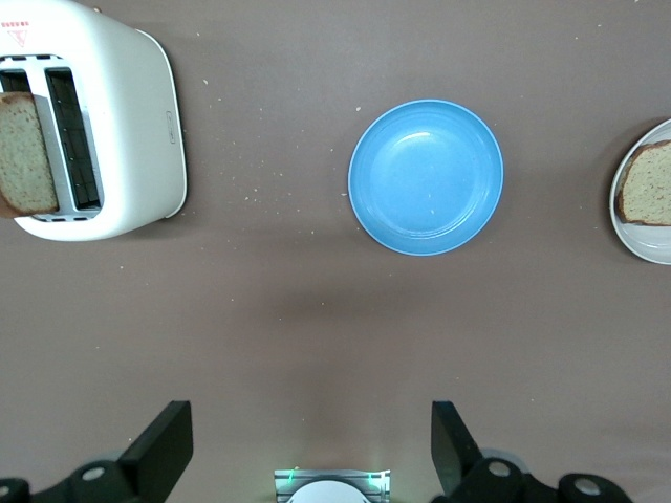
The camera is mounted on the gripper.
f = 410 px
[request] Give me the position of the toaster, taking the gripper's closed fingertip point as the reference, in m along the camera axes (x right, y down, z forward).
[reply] [-0.208, -0.227, 0.199]
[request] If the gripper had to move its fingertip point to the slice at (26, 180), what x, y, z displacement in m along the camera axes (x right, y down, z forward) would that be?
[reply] [-0.271, -0.130, 0.198]
